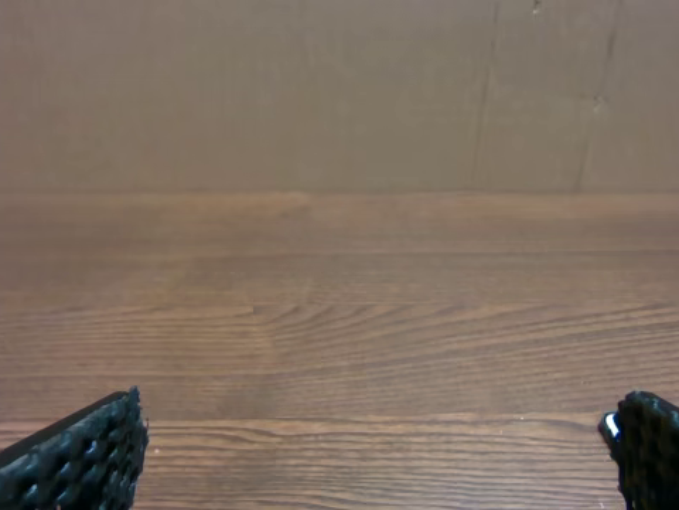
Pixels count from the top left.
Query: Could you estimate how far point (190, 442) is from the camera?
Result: 29.0 centimetres.
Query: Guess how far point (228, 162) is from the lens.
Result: 60.9 centimetres.
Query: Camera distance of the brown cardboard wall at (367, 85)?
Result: 55.9 centimetres.
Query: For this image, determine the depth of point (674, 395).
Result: 30.4 centimetres.
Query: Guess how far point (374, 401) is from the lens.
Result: 31.2 centimetres.
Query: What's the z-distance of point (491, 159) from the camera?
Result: 59.7 centimetres.
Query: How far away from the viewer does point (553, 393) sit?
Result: 31.2 centimetres.
